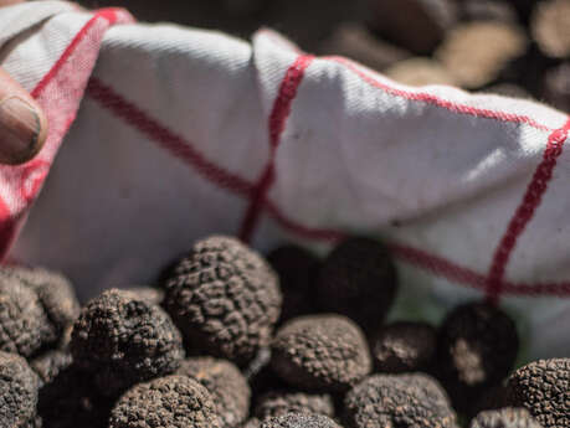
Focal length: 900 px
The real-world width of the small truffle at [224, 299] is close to 0.034 meters.
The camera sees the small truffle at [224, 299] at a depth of 0.237 meters.
